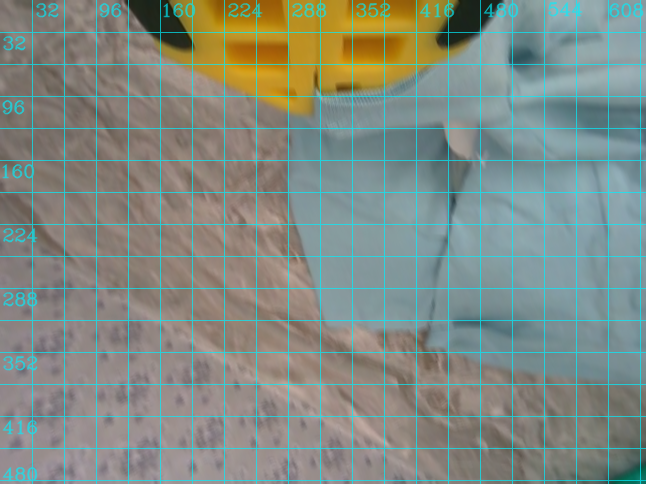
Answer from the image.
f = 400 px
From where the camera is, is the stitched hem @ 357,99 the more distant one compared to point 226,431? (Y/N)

N

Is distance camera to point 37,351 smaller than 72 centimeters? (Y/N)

Y

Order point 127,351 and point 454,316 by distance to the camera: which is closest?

point 454,316

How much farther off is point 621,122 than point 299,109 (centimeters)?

approximately 20.2 centimeters

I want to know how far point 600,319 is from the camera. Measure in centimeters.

approximately 40.5 centimeters

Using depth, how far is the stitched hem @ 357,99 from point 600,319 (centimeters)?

approximately 44.6 centimeters

